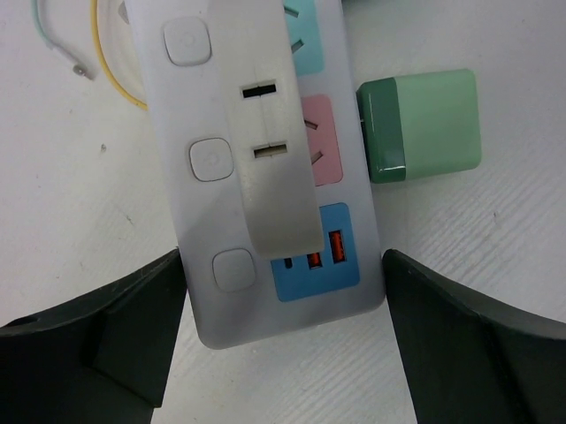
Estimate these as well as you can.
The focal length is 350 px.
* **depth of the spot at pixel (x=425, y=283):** 11 cm
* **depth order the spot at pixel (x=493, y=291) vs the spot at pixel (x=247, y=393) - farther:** the spot at pixel (x=247, y=393)
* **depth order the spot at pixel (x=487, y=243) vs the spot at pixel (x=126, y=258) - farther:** the spot at pixel (x=126, y=258)
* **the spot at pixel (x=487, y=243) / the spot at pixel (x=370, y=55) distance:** 10 cm
